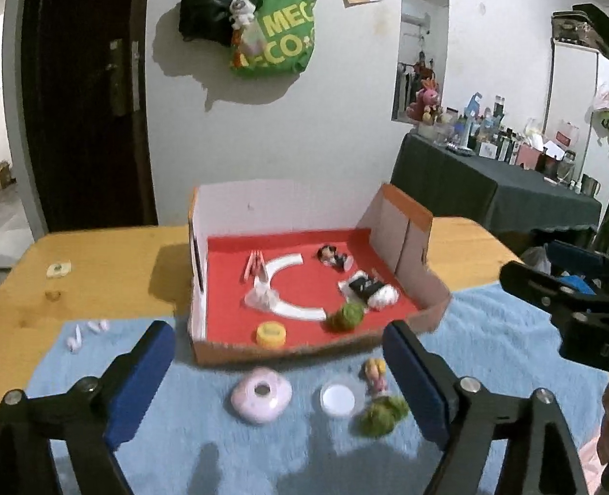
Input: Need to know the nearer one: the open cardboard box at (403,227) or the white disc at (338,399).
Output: the white disc
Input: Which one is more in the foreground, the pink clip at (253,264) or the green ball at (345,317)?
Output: the green ball
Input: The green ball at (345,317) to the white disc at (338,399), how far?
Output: around 3.3 inches
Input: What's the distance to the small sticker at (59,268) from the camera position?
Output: around 13.8 inches
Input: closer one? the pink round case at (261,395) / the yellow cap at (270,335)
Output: the pink round case
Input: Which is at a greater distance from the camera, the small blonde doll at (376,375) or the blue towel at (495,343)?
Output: the blue towel
